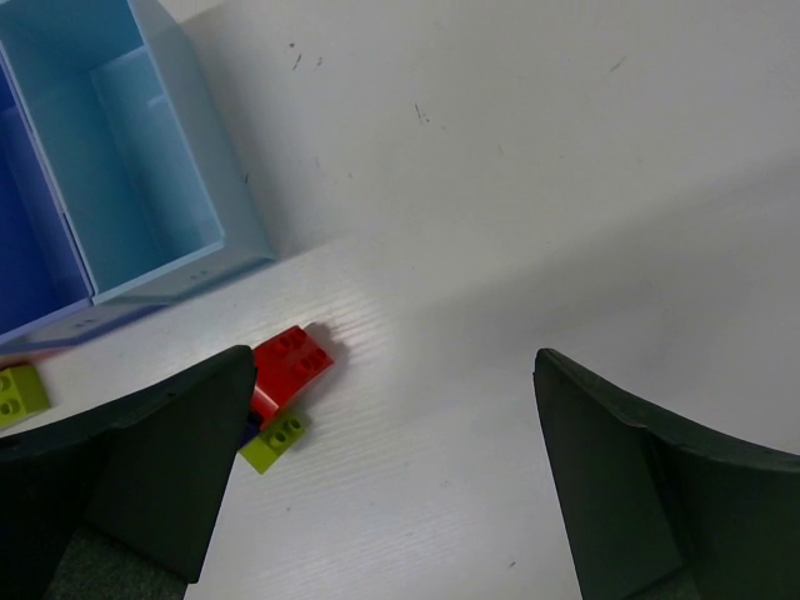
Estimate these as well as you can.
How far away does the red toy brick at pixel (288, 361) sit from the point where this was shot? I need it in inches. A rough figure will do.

10in

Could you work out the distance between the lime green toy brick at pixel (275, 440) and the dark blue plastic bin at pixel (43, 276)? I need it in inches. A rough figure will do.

7in

